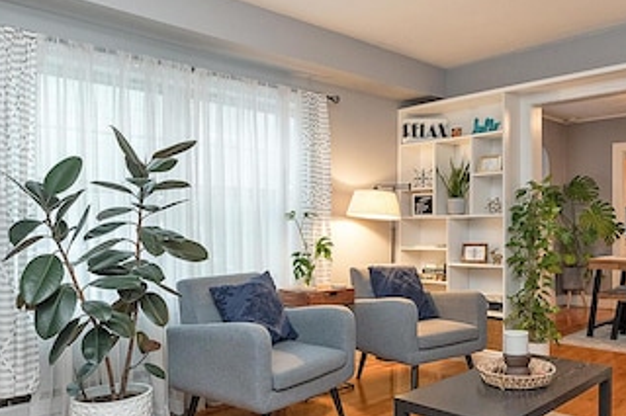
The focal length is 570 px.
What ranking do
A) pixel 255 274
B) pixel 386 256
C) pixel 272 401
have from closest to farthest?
pixel 272 401
pixel 255 274
pixel 386 256

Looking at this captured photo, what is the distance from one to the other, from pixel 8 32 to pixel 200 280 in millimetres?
1558

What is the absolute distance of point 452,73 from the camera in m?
5.19

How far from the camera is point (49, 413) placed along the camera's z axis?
124 inches

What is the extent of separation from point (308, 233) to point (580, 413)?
2.28 metres

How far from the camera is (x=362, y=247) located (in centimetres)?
482

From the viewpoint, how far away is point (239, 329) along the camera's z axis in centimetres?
280

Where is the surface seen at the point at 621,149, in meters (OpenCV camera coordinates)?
(3.82, -0.74, 6.50)

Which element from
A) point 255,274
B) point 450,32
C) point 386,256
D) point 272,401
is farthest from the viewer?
point 386,256

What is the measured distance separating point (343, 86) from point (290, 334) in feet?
7.54

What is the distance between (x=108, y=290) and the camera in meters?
3.11

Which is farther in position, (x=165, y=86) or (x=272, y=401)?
(x=165, y=86)

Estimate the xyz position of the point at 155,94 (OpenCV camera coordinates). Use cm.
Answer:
(-91, -68, 370)

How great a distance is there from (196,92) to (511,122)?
97.6 inches

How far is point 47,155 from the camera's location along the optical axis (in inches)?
131

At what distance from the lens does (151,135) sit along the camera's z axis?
12.0ft

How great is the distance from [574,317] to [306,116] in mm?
4034

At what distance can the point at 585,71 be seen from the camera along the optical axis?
4031mm

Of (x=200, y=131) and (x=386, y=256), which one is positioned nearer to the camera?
(x=200, y=131)

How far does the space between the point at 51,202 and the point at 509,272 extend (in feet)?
10.5

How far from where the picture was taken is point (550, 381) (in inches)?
85.5

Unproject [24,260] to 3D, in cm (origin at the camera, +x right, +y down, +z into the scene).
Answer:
(-142, 28, 317)

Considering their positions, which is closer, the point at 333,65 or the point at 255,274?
the point at 255,274
